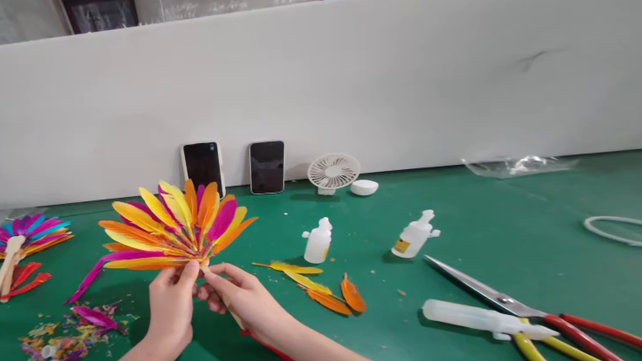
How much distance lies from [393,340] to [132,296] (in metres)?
0.323

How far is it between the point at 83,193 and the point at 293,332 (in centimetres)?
61.3

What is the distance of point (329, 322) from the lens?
1.101 feet

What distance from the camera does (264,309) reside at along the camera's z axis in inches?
9.83

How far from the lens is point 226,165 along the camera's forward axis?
0.620m

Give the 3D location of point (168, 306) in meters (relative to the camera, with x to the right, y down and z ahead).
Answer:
(-0.134, 0.161, 0.225)

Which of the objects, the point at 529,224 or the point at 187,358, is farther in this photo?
the point at 529,224

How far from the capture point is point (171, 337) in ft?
0.669

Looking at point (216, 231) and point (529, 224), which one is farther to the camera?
point (529, 224)

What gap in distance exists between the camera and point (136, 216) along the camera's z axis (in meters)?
0.269

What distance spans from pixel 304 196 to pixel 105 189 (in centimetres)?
46.3

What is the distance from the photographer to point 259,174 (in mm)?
941

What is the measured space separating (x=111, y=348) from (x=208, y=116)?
555 millimetres

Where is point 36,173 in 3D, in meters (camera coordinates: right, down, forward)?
(-0.592, -0.052, 0.454)

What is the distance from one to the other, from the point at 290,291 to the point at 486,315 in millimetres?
195

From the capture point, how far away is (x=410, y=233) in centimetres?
47.4

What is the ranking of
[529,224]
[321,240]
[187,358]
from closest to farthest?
[187,358] < [321,240] < [529,224]

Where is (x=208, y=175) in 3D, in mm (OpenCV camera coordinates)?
(-334, -39, 882)

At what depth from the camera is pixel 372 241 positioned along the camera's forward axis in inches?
20.65

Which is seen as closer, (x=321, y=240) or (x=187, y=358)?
(x=187, y=358)

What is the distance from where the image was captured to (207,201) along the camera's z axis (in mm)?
314

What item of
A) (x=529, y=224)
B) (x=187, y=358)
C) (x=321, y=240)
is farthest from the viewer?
(x=529, y=224)

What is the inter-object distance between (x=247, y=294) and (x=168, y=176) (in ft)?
1.505
